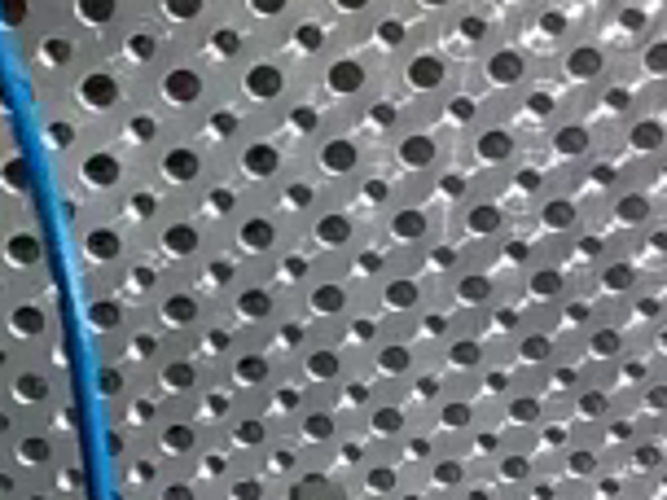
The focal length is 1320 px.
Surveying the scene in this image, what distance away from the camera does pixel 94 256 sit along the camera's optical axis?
33.2 centimetres

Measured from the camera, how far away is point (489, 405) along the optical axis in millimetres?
384

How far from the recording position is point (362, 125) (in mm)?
336

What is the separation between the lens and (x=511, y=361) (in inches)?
14.93

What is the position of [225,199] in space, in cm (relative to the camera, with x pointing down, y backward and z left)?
(-1.3, -33.8, 2.7)

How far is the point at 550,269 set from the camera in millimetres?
369

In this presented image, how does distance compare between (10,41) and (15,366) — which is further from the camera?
(15,366)

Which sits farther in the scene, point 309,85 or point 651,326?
point 651,326

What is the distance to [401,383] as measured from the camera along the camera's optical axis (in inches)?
14.67

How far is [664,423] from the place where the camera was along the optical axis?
1.322ft

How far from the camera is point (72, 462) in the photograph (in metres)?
0.355

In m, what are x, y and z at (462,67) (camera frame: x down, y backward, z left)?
(-0.044, -0.338, -0.031)

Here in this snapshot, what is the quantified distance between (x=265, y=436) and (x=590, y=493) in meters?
0.105

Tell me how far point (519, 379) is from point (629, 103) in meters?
0.081

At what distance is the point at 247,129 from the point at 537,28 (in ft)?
0.241

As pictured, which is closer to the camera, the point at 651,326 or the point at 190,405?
the point at 190,405

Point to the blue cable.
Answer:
(46, 217)

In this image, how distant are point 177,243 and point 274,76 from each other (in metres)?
0.049
